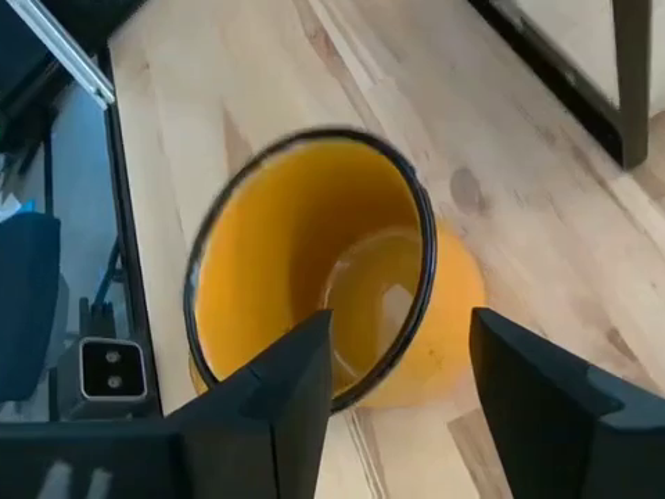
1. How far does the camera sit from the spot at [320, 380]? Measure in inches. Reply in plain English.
From where the picture was taken, the spot at [320, 380] is about 3in away.
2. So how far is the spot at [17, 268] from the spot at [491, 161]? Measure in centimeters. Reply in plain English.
Going straight from the spot at [17, 268] to the spot at [491, 161] covers 130cm.
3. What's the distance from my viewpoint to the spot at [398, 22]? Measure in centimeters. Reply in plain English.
From the viewpoint of this photo, the spot at [398, 22] is 30cm away.
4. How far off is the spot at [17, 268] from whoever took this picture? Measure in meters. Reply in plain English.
The estimated depth of the spot at [17, 268] from the camera is 1.19m.
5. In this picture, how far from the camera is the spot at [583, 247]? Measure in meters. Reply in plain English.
Looking through the camera, the spot at [583, 247] is about 0.20m away.
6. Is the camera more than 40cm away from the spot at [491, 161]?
No.
